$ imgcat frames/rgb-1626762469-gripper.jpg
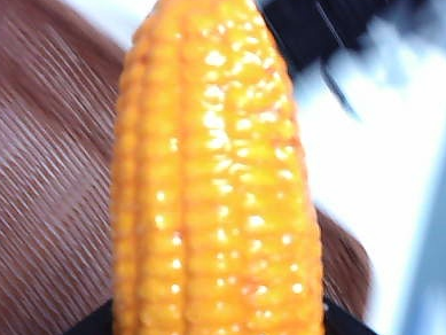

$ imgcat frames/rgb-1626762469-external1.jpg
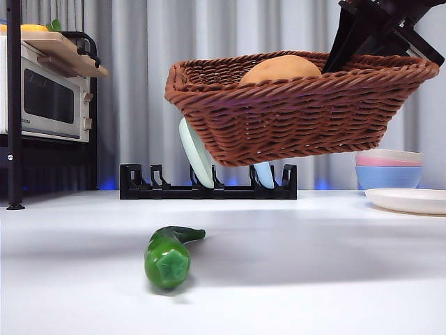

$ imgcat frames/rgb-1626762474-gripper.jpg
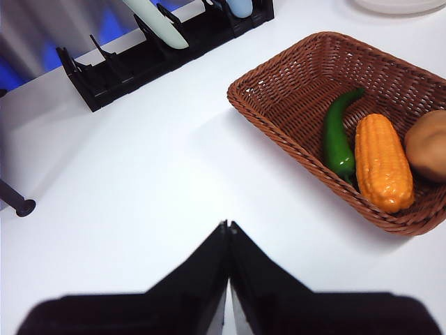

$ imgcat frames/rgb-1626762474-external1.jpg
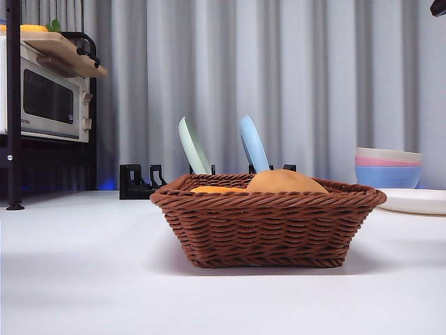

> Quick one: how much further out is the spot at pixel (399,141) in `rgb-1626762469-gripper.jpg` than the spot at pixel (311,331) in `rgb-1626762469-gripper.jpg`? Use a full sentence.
The spot at pixel (399,141) in `rgb-1626762469-gripper.jpg` sits deeper in the scene than the spot at pixel (311,331) in `rgb-1626762469-gripper.jpg`, by 554 mm.
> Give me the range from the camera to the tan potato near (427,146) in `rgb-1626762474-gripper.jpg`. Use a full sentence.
The tan potato near (427,146) in `rgb-1626762474-gripper.jpg` lies at roughly 303 mm from the camera.
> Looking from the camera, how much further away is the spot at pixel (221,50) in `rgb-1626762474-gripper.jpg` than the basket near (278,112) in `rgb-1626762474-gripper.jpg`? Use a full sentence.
How much farther the spot at pixel (221,50) in `rgb-1626762474-gripper.jpg` is than the basket near (278,112) in `rgb-1626762474-gripper.jpg` from the camera: 162 mm.
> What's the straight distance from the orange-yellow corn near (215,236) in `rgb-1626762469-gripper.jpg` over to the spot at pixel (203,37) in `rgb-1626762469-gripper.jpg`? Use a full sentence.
The distance from the orange-yellow corn near (215,236) in `rgb-1626762469-gripper.jpg` to the spot at pixel (203,37) in `rgb-1626762469-gripper.jpg` is 45 mm.
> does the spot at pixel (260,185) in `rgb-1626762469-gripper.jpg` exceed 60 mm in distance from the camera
Yes
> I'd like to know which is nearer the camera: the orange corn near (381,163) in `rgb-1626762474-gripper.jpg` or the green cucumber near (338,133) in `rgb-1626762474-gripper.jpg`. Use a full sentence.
Of the green cucumber near (338,133) in `rgb-1626762474-gripper.jpg` and the orange corn near (381,163) in `rgb-1626762474-gripper.jpg`, the one nearer the lens is the orange corn.
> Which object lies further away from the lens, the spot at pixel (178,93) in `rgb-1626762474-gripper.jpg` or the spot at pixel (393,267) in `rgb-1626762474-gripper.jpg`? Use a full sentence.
Of the two, the spot at pixel (178,93) in `rgb-1626762474-gripper.jpg` and the spot at pixel (393,267) in `rgb-1626762474-gripper.jpg`, the farther is the spot at pixel (178,93) in `rgb-1626762474-gripper.jpg`.
